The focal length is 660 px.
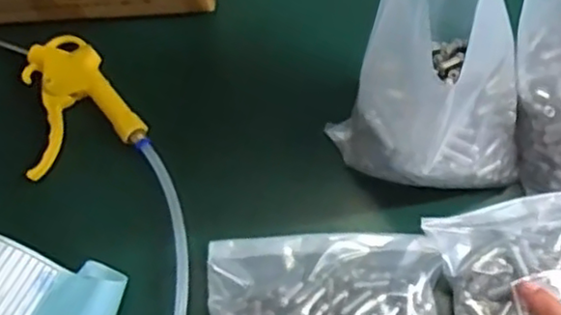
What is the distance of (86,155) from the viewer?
62.3 cm

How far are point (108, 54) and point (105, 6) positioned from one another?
46 millimetres

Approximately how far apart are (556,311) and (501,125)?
0.141 metres

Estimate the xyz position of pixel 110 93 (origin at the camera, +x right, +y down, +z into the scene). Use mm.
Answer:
(-151, -59, 621)

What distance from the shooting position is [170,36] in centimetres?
67.1

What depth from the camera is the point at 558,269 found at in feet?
1.587

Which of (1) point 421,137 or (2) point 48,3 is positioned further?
(2) point 48,3

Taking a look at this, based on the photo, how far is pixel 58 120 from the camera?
0.618m

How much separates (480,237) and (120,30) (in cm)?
38.7

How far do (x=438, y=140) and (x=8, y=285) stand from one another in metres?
0.339

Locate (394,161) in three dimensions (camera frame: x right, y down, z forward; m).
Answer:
(0.087, 0.003, 0.501)

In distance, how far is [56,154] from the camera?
2.031 ft

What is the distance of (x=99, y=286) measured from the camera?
526mm

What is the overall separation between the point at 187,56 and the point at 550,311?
41.5cm

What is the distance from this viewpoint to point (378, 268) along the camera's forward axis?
52.6 centimetres

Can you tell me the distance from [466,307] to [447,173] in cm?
10.2

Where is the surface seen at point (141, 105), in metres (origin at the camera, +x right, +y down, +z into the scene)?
(-0.135, -0.053, 0.679)

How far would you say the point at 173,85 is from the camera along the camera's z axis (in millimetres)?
680

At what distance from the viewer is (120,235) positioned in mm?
603
